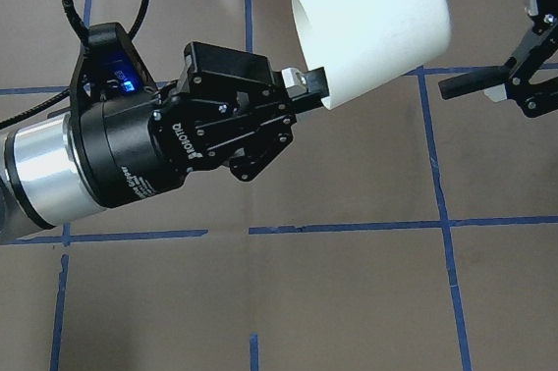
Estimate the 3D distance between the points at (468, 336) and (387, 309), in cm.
9.8
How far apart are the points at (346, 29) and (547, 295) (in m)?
0.560
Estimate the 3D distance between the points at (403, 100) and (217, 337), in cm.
41.9
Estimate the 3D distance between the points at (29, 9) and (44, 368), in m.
0.567
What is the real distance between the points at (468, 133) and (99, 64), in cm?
58.8
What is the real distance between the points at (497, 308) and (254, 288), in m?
0.294
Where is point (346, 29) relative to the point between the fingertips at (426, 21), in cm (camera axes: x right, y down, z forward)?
-5.4, 1.3, -2.3
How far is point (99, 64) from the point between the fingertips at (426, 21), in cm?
23.4
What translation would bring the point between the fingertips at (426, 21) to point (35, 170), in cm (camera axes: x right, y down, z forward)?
-25.5, 8.9, 3.8
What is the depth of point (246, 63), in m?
0.450
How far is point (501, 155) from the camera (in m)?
0.908
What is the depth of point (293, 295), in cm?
84.2
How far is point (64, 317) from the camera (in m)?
0.846
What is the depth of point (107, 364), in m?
0.824
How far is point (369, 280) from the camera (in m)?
0.845
